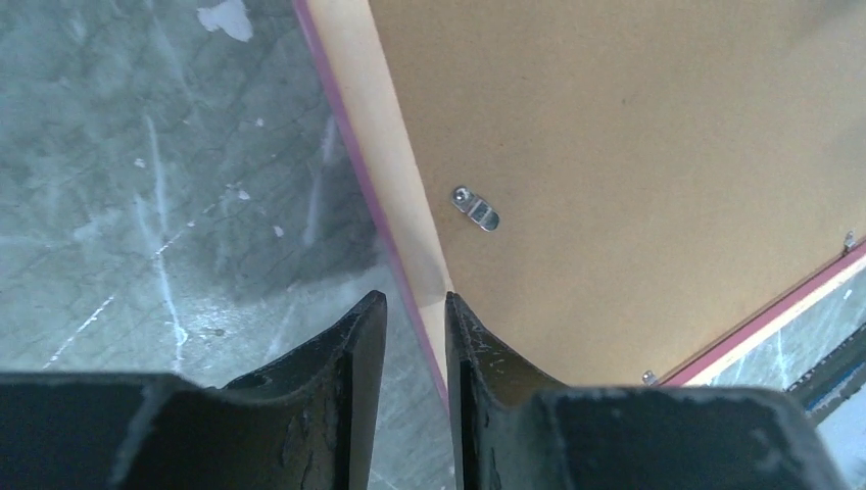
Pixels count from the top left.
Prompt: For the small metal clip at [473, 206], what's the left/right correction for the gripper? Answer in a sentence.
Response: The sideways correction needed to align the end effector with the small metal clip at [473, 206] is 0.8in to the right.

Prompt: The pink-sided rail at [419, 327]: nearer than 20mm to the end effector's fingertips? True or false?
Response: False.

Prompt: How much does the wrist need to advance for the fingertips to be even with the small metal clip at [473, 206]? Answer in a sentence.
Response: Along the tool axis, the small metal clip at [473, 206] sits beyond the tool tip by 1.3in.

